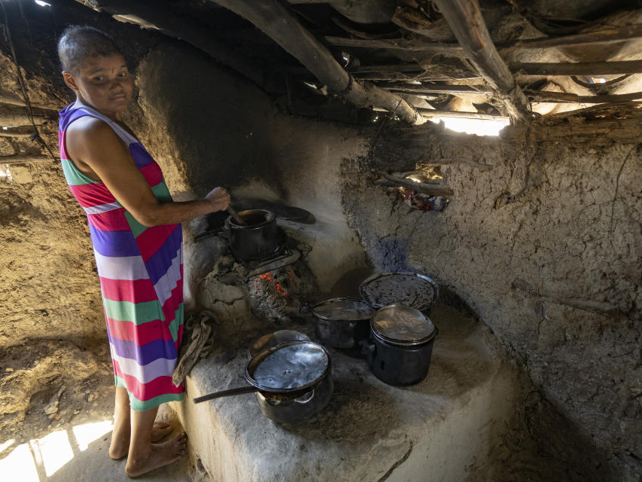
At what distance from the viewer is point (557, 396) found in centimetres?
228

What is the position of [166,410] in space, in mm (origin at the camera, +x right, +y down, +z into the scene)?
(-1273, 1394, 2894)

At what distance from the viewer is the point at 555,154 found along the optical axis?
1.98 meters

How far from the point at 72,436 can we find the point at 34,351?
952 millimetres

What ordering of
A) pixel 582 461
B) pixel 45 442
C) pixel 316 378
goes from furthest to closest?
1. pixel 45 442
2. pixel 582 461
3. pixel 316 378

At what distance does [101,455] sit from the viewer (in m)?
2.64

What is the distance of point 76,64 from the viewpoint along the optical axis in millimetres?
1580

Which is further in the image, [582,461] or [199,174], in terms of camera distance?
[199,174]

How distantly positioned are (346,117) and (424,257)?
1425 mm

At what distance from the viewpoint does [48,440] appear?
2848mm

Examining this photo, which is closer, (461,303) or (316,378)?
(316,378)

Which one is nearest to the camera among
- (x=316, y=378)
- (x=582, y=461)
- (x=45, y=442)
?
(x=316, y=378)

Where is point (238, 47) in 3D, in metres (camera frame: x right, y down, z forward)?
(-0.77, -1.79, 3.25)

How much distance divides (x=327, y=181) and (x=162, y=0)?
1965mm

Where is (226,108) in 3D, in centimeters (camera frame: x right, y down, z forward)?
(-95, -135, 355)

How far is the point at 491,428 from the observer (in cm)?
234

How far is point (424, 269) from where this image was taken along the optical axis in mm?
2981

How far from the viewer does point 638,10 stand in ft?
4.12

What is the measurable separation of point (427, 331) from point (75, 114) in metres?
2.12

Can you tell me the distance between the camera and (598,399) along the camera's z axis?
6.85 feet

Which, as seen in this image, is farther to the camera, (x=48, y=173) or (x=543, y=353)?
(x=48, y=173)

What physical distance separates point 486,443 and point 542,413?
17.1 inches

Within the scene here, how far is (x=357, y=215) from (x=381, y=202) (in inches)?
12.1
